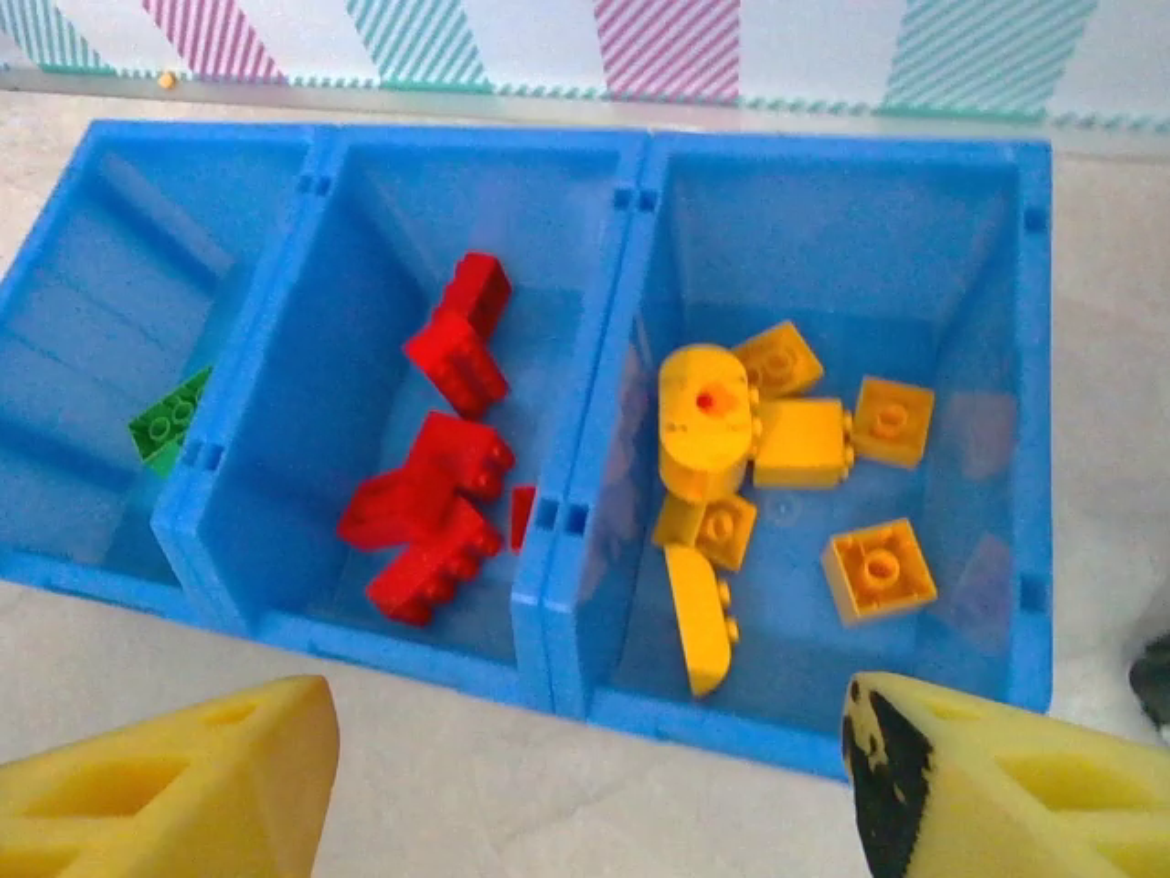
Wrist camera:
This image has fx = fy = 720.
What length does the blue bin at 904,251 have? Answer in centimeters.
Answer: 24.1 cm
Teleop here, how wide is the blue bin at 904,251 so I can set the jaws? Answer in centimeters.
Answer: 15.1 cm
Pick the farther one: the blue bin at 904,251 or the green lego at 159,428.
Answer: The green lego
